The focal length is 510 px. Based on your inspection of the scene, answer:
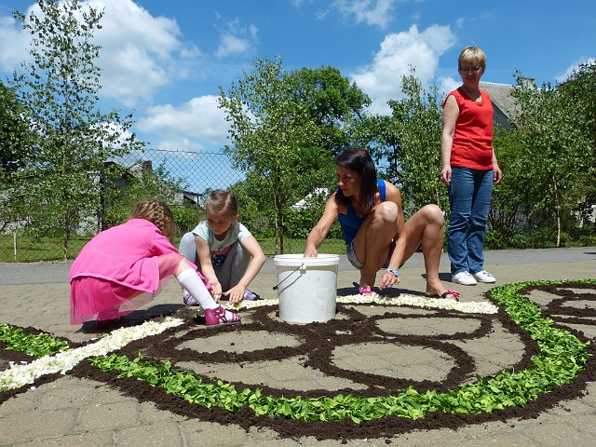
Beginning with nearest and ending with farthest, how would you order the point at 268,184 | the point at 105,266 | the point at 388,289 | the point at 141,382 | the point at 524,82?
the point at 141,382 < the point at 105,266 < the point at 388,289 < the point at 268,184 < the point at 524,82

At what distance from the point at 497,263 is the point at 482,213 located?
304 cm

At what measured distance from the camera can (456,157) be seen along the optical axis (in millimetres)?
5199

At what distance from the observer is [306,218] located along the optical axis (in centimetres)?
1066

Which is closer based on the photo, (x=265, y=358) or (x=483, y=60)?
(x=265, y=358)

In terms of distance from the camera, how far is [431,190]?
11211 millimetres

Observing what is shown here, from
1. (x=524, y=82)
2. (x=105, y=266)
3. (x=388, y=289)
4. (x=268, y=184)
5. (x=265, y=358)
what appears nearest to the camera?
(x=265, y=358)

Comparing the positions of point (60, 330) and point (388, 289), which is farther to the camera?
point (388, 289)

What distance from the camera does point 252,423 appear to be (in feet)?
5.69

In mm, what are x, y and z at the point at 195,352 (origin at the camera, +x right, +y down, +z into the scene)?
(-534, 669, 2641)

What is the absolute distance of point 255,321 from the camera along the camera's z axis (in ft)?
11.3

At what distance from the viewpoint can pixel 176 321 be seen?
3.44 meters

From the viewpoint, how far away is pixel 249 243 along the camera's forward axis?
162 inches

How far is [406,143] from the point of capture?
11531 millimetres

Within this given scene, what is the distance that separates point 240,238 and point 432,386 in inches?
93.9

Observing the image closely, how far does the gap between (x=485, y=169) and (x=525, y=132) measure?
925 cm

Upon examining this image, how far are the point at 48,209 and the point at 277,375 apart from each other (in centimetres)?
788

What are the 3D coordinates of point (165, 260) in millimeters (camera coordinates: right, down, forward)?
(-852, 236, 3268)

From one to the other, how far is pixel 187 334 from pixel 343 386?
4.14 ft

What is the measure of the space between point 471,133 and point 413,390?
378 cm

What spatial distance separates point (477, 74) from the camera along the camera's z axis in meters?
5.00

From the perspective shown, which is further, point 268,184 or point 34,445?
point 268,184

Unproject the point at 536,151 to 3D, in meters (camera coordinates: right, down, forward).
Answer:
(5.92, -1.79, 12.61)
